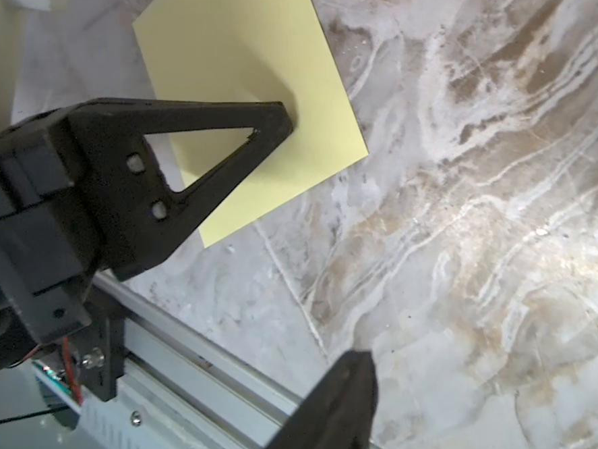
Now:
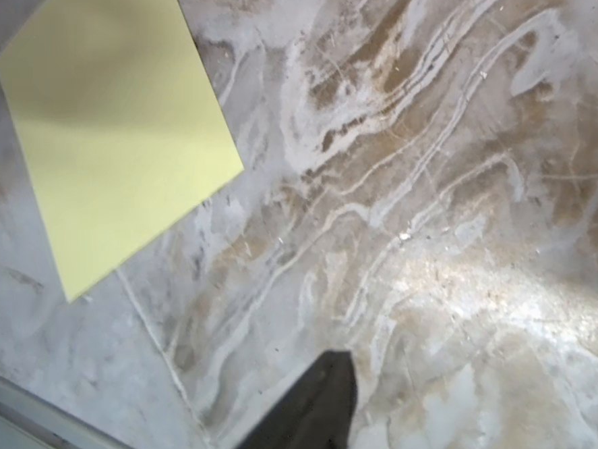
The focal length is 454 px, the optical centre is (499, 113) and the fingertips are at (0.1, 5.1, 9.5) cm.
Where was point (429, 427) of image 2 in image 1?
[557, 404]
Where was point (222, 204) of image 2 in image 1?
[359, 181]
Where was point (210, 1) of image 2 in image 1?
out of view
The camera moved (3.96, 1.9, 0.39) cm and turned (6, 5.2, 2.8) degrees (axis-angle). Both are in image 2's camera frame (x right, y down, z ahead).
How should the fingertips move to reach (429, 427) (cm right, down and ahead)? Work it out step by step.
Same point in image 1: (557, 404)
Lens distortion: small
Corrected for the turn = (557, 404) rotated by (-6, -5.2, -2.8) degrees = (535, 470)
Parallax in x = 535 - 429 = 106 px
Pixels from centre = 535 - 499 = 36 px
Depth = (focal length * move right - pixels from centre * move ahead) / parallax = (454 * 3.96 - 36 * 0.39) / 106 = (1797.84 - 14.04) / 106 = 1783.8 / 106 = 16.8 cm
Right of the camera ≈ -2.6 cm
Down from the camera ≈ 10.8 cm
From the fingertips = (right, down, depth) - fingertips = (-2.6, 10.8, 16.8) - (0.1, 5.1, 9.5) = (-2.7, 5.7, 7.3) cm
Between the fingers? no
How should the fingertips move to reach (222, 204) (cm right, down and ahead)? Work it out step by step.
Same point in image 1: (359, 181)
Lens distortion: small
Corrected for the turn = (359, 181) rotated by (-6, -5.2, -2.8) degrees = (314, 242)
Parallax in x = 314 - 222 = 92 px
Pixels from centre = 314 - 499 = -185 px
Depth = (focal length * move right - pixels from centre * move ahead) / parallax = (454 * 3.96 - (-185) * 0.39) / 92 = (1797.84 - (-72.15)) / 92 = 1869.99 / 92 = 20.3 cm
Right of the camera ≈ -12.4 cm
Down from the camera ≈ 3.8 cm
From the fingertips = (right, down, depth) - fingertips = (-12.4, 3.8, 20.3) - (0.1, 5.1, 9.5) = (-12.5, -1.3, 10.8) cm
Between the fingers? no
